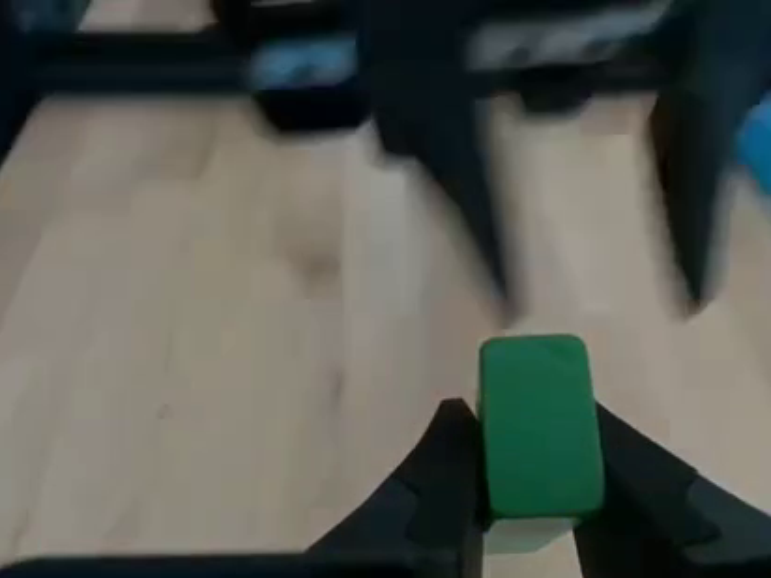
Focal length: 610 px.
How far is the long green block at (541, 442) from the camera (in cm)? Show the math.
True span ≈ 1.5 cm
Edges: (483, 446), (601, 439)
Span in pixels = √((601 − 483)² + (446 − 439)²) = 118 px
Depth = focal length × true span / span in pixels = 610 × 1.5 / 118 = 7.8 cm
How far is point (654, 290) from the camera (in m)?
0.375
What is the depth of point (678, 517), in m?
0.066
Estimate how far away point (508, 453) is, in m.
0.077
